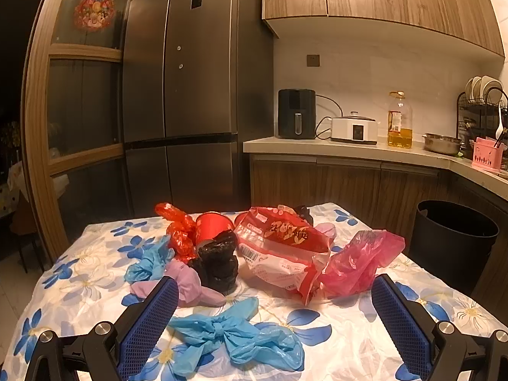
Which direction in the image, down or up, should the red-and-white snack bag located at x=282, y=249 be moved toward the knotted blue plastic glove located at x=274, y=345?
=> Down
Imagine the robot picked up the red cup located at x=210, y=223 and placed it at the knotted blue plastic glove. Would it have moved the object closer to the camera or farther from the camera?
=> Closer
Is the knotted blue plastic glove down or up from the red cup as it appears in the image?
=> Down
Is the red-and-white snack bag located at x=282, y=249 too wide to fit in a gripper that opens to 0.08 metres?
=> Yes
